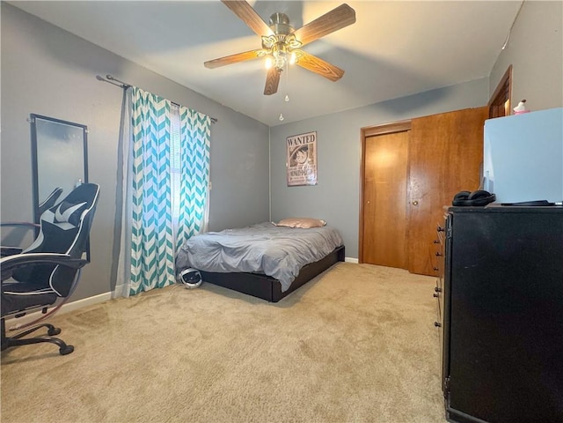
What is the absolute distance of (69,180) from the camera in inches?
81.0

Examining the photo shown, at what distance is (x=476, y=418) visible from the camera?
0.96 metres

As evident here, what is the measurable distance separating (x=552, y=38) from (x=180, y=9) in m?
2.41

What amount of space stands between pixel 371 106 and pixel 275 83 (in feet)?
6.25

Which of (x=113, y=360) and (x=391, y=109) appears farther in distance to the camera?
(x=391, y=109)

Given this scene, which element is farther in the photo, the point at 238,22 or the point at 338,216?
the point at 338,216

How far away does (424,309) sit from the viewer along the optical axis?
2.06m

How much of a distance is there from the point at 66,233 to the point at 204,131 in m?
2.01

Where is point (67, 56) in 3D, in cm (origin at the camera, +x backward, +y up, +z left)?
(-204, 138, 191)

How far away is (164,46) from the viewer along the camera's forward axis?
7.22ft

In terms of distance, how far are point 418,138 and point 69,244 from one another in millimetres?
3780

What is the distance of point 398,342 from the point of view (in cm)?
161

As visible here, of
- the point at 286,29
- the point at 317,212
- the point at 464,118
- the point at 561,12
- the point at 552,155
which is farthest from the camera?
the point at 317,212

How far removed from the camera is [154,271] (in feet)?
8.47

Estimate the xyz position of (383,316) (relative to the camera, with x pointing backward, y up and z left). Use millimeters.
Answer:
(-1960, -900, -870)

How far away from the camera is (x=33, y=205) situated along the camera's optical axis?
1.88 m

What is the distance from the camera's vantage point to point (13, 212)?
1.79 metres

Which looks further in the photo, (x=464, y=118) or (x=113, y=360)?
(x=464, y=118)

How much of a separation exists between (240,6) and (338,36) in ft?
3.39

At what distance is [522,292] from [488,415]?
0.54 metres

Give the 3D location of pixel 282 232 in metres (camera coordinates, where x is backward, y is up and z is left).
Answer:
(-3.28, -0.30, -0.02)

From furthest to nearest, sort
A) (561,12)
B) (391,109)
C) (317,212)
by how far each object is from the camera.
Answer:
(317,212) → (391,109) → (561,12)

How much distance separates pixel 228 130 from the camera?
143 inches
